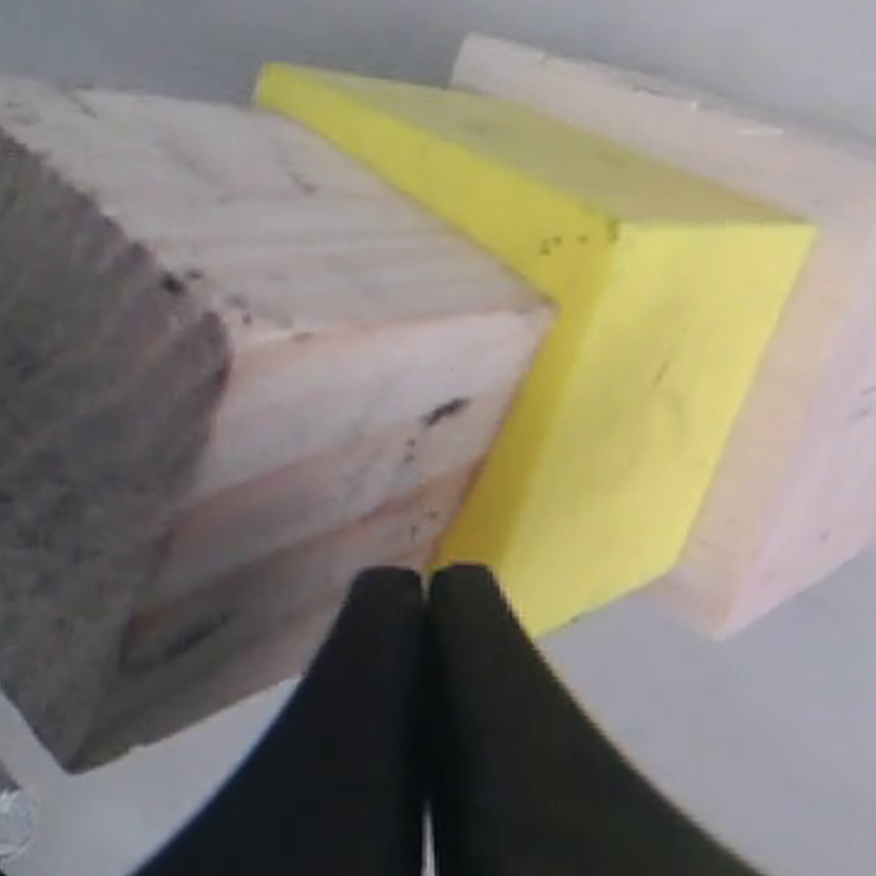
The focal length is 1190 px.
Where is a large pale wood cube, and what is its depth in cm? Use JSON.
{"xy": [190, 377], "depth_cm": 10.2}
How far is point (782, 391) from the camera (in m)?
0.182
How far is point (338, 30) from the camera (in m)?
0.342
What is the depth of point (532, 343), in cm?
13.6
